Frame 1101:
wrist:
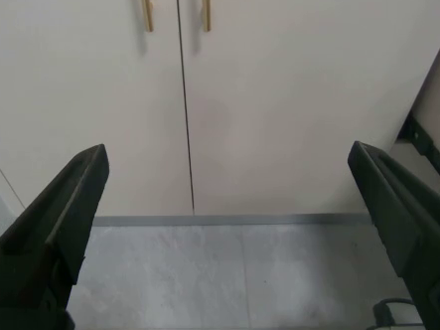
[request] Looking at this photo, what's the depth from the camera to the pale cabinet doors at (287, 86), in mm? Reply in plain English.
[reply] 562 millimetres from the camera.
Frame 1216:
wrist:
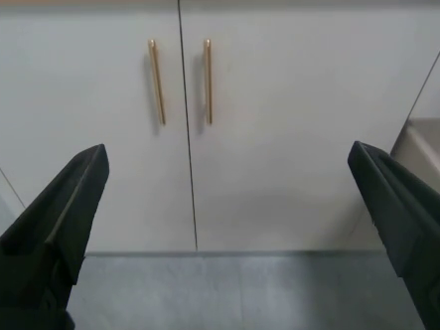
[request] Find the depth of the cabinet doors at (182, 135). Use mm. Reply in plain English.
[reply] Around 618 millimetres.
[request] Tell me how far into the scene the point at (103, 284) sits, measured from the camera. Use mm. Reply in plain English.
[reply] It's about 927 millimetres away.
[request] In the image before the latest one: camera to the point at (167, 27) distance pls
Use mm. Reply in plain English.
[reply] Around 478 millimetres.
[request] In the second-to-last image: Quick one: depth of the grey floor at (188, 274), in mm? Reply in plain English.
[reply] Roughly 788 millimetres from the viewpoint.
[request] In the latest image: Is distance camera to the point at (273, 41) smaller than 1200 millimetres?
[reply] yes
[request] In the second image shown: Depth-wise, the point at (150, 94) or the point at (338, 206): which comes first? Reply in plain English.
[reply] The point at (150, 94) is nearer.
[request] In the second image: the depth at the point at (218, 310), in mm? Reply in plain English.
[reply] Roughly 887 millimetres from the viewpoint.
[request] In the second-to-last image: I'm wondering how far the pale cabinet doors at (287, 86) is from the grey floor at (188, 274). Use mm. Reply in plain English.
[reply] My estimate is 502 millimetres.
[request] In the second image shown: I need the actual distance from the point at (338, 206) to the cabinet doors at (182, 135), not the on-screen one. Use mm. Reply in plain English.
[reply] Around 437 millimetres, point to point.
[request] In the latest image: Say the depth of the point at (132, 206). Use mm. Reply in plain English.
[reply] I'd say 757 millimetres.
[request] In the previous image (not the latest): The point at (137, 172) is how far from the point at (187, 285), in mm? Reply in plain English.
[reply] It comes to 303 millimetres.
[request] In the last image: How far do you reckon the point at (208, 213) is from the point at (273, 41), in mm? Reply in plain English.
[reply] 438 millimetres
